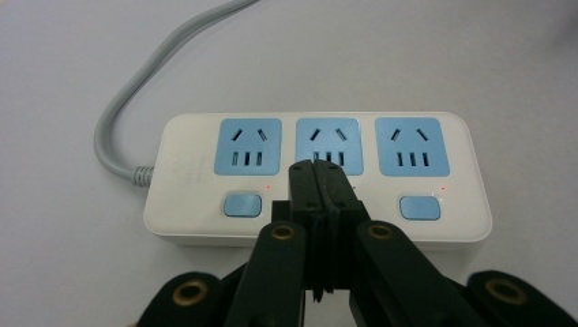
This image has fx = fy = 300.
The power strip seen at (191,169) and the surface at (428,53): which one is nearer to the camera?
the power strip seen at (191,169)
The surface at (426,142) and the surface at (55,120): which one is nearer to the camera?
the surface at (426,142)
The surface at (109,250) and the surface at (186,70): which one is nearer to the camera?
the surface at (109,250)
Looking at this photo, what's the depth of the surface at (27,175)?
19.3 centimetres
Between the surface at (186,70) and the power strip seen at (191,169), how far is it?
10.3 centimetres
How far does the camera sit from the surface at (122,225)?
17.4 centimetres
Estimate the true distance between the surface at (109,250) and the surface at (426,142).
18.4 centimetres
